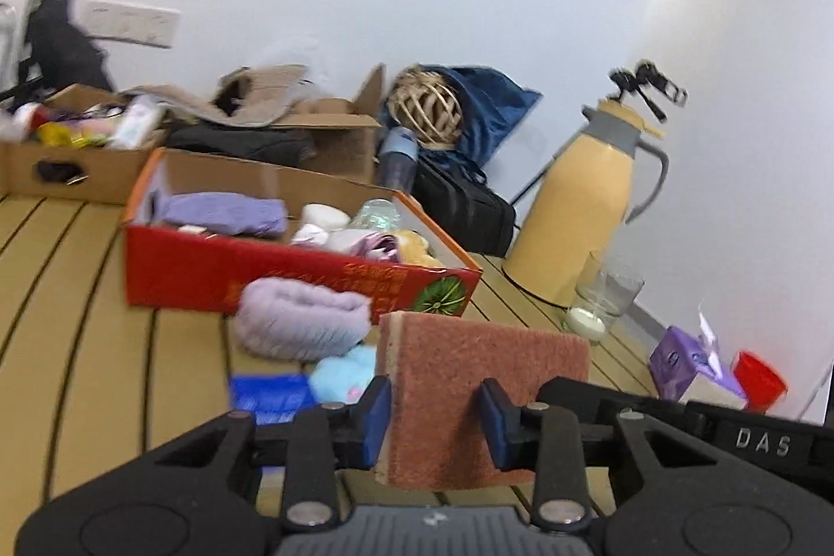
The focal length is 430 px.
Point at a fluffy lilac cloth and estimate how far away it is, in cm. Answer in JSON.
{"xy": [286, 319], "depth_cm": 28.0}
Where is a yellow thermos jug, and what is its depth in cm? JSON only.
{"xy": [582, 202], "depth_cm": 57.2}
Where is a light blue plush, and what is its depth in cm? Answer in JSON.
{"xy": [338, 380], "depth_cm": 27.3}
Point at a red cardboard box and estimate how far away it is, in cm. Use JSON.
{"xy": [171, 267], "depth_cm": 27.8}
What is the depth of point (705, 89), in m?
1.666
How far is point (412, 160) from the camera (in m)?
0.771
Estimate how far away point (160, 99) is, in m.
0.518
